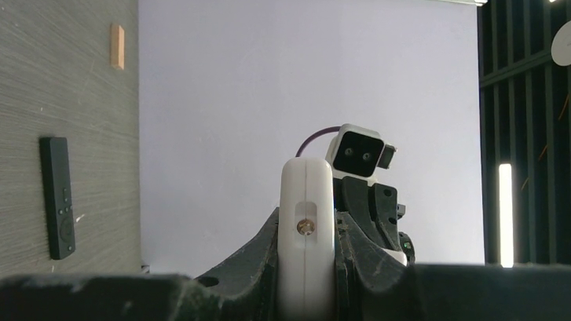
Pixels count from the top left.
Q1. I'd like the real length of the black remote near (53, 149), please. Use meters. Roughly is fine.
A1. 0.15 m

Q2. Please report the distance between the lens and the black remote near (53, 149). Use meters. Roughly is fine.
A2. 0.40 m

